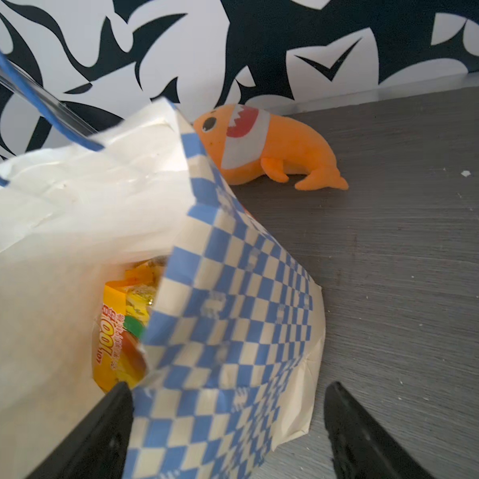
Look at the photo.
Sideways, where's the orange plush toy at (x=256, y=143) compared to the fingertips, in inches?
I'd say 1.2 inches right.
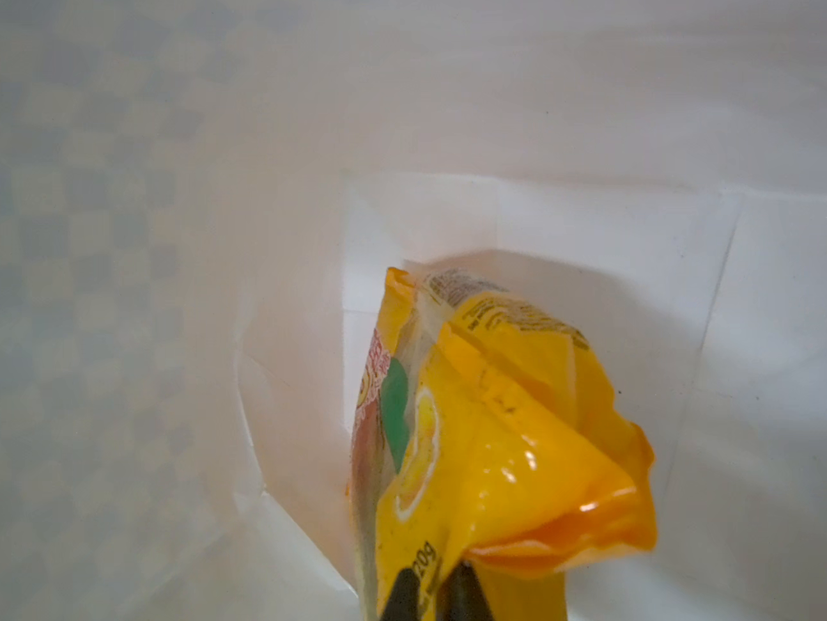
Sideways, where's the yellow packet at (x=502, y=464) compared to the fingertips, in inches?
I'd say 0.4 inches right.
